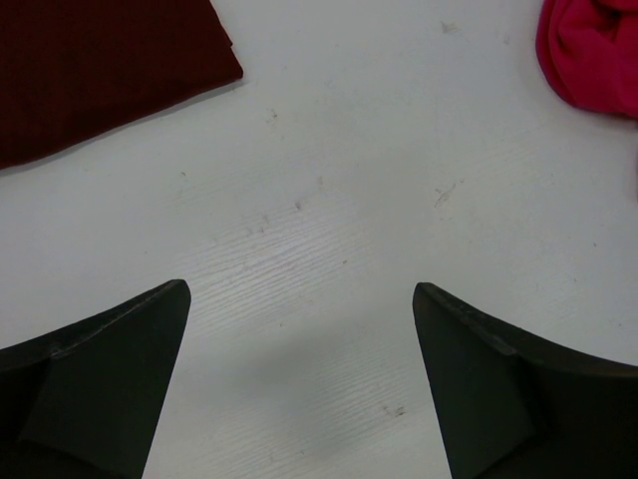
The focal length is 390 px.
Straight-line distance, the spot at pixel (282, 190) to the spot at pixel (284, 316)?
A. 2.2 in B. 4.2 in

B

the depth at the spot at pixel (538, 250)?
A. 6.2 in B. 29.7 in C. 2.9 in D. 13.6 in

D

From the camera, how far is the spot at pixel (582, 98)?
A. 9.2 in B. 13.9 in

B

What distance is there between the spot at pixel (582, 98) and the spot at pixel (65, 285)?
A. 13.3 in B. 18.9 in

B

